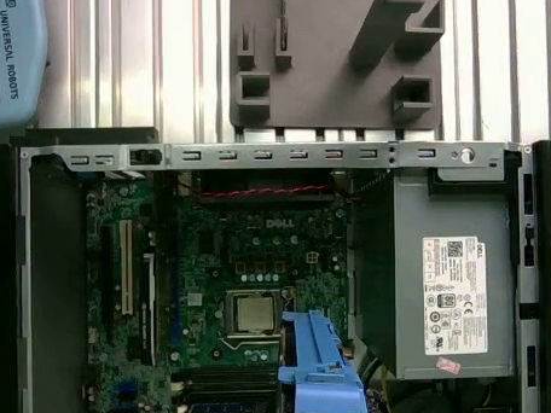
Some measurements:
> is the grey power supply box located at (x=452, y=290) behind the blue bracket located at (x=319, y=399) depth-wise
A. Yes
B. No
A
